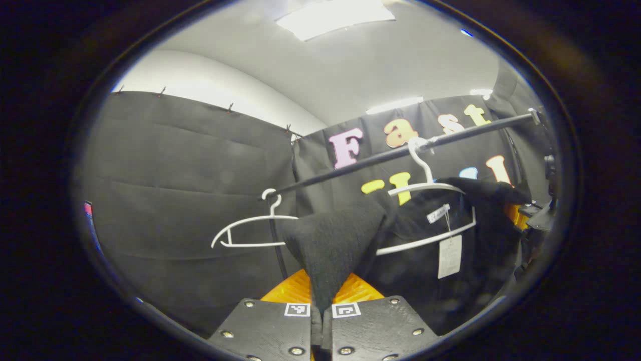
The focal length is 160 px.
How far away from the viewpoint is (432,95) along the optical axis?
175.5cm

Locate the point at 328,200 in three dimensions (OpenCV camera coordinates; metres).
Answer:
(0.069, 0.145, 1.197)

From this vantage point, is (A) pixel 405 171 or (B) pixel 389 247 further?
(A) pixel 405 171

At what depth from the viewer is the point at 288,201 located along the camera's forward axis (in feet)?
4.002

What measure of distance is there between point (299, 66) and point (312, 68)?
179 mm

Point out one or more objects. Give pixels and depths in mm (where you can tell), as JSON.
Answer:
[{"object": "white hanger", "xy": [428, 176]}, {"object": "grey ceiling", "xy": [360, 70], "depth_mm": 1681}, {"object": "empty hanger", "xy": [250, 230]}, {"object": "black garment", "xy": [335, 240], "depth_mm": 134}, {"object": "white wall", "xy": [210, 85], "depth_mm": 1097}, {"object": "black cloth wall", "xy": [175, 170]}]

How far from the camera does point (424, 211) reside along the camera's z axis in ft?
0.767

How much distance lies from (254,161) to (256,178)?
158 mm

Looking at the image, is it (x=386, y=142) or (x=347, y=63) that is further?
(x=347, y=63)

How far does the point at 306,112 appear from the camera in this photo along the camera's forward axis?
2.469 m

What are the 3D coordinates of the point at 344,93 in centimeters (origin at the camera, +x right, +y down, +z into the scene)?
(40.2, -163.5, 216.2)

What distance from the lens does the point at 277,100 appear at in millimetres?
1945

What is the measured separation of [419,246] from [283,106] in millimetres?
2352

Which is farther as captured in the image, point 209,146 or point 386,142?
point 386,142

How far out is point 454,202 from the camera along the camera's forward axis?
0.214m

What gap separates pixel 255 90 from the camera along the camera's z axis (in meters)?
1.649

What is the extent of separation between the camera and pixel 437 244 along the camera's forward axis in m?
0.215

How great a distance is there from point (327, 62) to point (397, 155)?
221.7 cm
